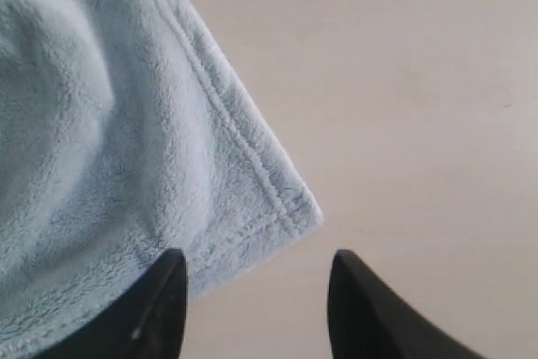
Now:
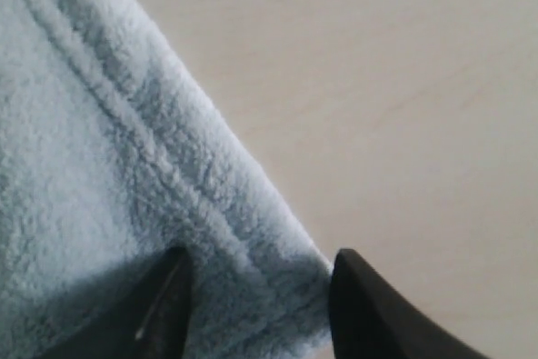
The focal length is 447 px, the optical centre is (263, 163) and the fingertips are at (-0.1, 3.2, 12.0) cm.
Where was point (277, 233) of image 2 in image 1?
[283, 167]
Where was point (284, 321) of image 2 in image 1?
[285, 216]
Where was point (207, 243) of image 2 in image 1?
[250, 169]
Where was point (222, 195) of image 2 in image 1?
[258, 145]
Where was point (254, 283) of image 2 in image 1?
[271, 193]
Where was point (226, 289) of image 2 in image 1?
[258, 196]
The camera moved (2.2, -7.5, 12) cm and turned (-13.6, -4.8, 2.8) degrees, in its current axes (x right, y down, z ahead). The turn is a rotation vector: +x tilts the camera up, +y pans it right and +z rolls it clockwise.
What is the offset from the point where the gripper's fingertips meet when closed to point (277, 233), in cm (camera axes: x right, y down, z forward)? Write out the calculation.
Match in image 1: (283, 167)
Lens distortion: small
Corrected for the turn = (283, 167) rotated by (13.6, 4.8, -2.8) degrees = (319, 57)
Parallax in y = 57 - 233 = -176 px
Pixels from centre = 57 - 163 = -106 px
Depth = (focal length × move down - pixels from centre × move ahead) / parallax = (447 × (-7.5) - (-106) × 12) / (-176) = (-3352.5 - (-1272)) / (-176) = -2080.5 / (-176) = 11.8 cm
Right of the camera = (x - centre x) × depth / focal length = (277 - 263) × 11.8 / 447 = 0.4 cm
Down from the camera = (y - centre y) × depth / focal length = (233 - 163) × 11.8 / 447 = 1.8 cm
From the fingertips = (right, down, depth) - fingertips = (0.4, 1.8, 11.8) - (-0.1, 3.2, 12.0) = (0.5, -1.4, -0.2) cm
Between the fingers? maybe
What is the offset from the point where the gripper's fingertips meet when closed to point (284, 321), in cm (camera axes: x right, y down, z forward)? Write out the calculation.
Match in image 1: (285, 216)
Lens distortion: small
Corrected for the turn = (285, 216) rotated by (13.6, 4.8, -2.8) degrees = (323, 107)
Parallax in y = 107 - 321 = -214 px
Pixels from centre = 107 - 163 = -56 px
Depth = (focal length × move down - pixels from centre × move ahead) / parallax = (447 × (-7.5) - (-56) × 12) / (-214) = (-3352.5 - (-672)) / (-214) = -2680.5 / (-214) = 12.5 cm
Right of the camera = (x - centre x) × depth / focal length = (284 - 263) × 12.5 / 447 = 0.6 cm
Down from the camera = (y - centre y) × depth / focal length = (321 - 163) × 12.5 / 447 = 4.4 cm
From the fingertips = (right, down, depth) - fingertips = (0.6, 4.4, 12.5) - (-0.1, 3.2, 12.0) = (0.7, 1.2, 0.5) cm
Between the fingers? maybe
